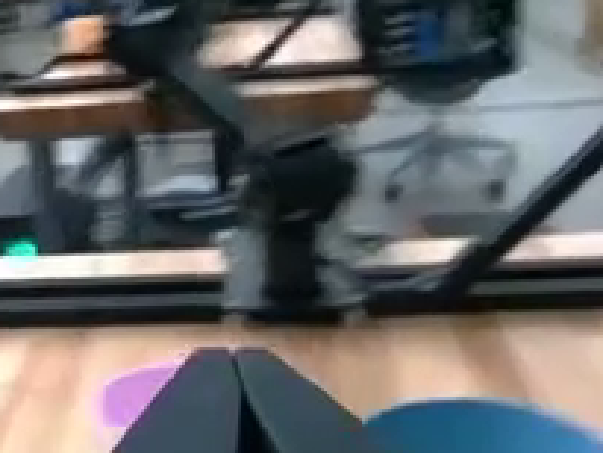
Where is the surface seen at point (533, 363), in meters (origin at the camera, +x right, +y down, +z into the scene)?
(0.183, 0.110, 0.803)

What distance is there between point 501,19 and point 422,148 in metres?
1.913

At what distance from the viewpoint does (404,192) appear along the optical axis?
12.938 ft

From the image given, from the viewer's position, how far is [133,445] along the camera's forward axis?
7.8cm

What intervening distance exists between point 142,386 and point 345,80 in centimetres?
143.5

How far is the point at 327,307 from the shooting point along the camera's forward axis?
2.881 ft

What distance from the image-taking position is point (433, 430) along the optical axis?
1.956 feet

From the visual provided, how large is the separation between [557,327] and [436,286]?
4.24 inches

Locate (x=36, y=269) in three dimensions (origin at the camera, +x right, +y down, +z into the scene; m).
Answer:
(-0.286, 0.046, 1.000)

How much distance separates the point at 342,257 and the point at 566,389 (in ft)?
0.805

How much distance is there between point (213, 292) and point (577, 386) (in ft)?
1.149

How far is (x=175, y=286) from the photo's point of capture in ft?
3.112

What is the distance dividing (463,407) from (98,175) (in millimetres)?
2143

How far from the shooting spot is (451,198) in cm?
383.8

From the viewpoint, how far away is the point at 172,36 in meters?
0.950

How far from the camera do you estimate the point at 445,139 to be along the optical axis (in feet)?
13.871

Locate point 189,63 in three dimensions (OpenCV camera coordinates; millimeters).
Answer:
(-113, -163, 946)

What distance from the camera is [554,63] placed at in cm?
565.1
